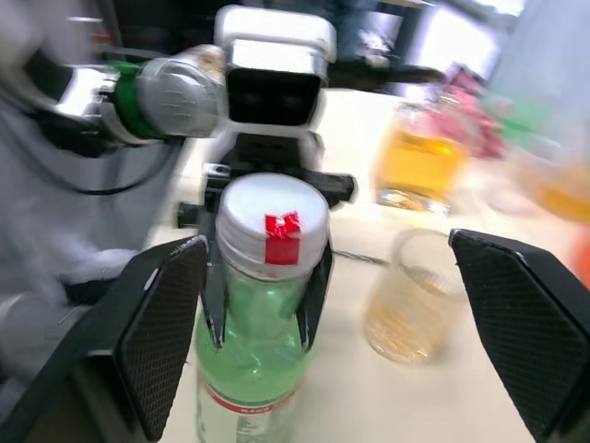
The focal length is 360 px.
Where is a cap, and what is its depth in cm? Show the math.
Location: (273, 214)
Endpoints: (217, 226), (327, 226)
Apparent size = 327 − 217 = 110 px
Actual size ≈ 3.6 cm
Depth = focal length × actual size / apparent size = 360 × 3.6 / 110 = 11.8 cm
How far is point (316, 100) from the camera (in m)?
0.158
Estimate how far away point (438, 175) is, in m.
0.433
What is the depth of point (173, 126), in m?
0.299
